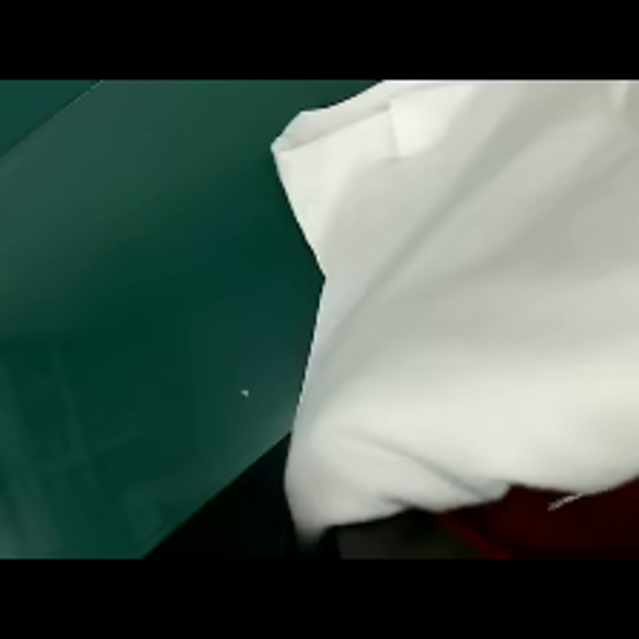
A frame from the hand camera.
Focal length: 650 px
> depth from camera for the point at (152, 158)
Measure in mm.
~404mm
